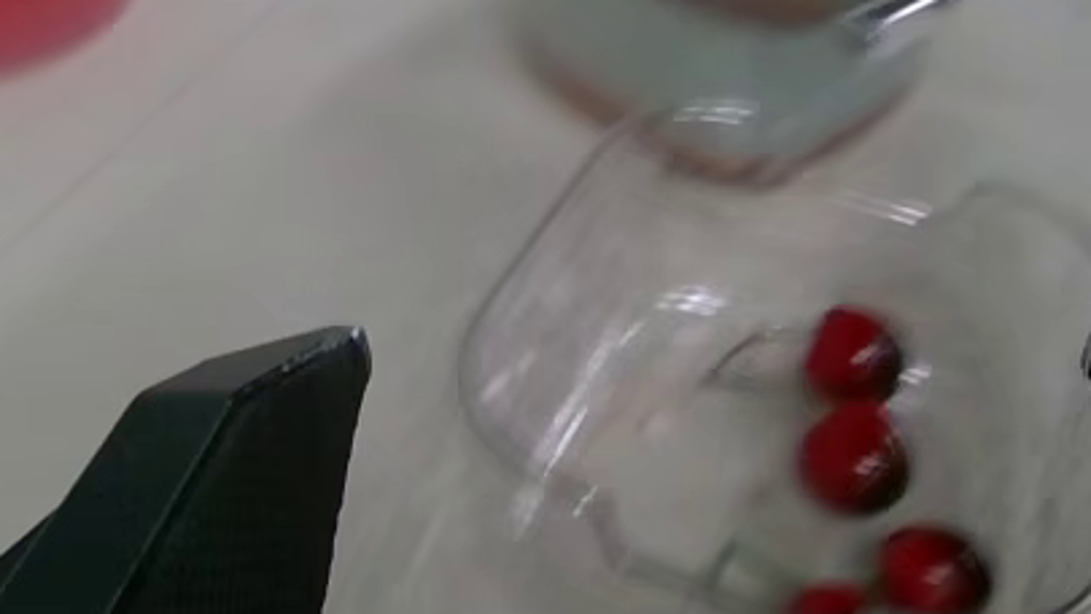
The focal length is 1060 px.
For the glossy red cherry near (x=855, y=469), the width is 3.0 centimeters.
